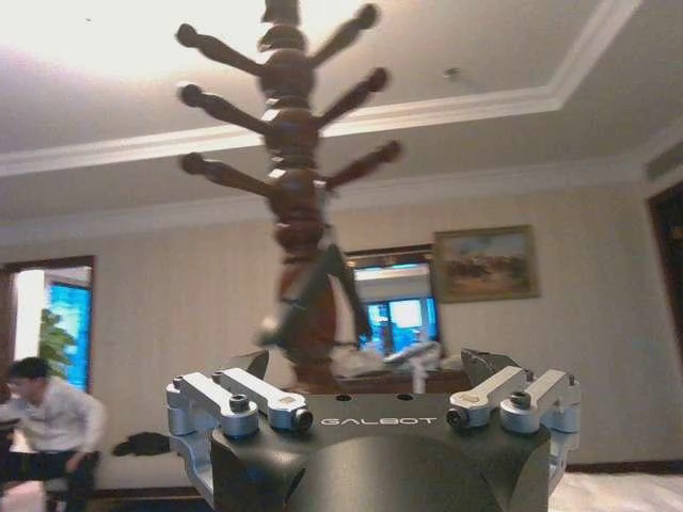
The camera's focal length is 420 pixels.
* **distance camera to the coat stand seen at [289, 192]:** 56 cm.
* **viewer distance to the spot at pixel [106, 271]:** 388 cm.
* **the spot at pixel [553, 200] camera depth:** 358 cm.
